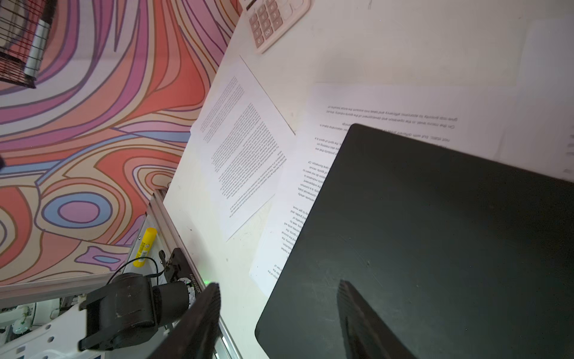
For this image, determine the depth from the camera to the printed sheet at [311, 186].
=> 27.9 centimetres
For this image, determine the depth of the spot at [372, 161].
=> 23.6 centimetres
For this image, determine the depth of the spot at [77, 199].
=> 47.2 centimetres
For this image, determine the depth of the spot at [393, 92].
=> 23.5 centimetres
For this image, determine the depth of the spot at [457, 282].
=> 17.6 centimetres
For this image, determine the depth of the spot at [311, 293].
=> 25.2 centimetres
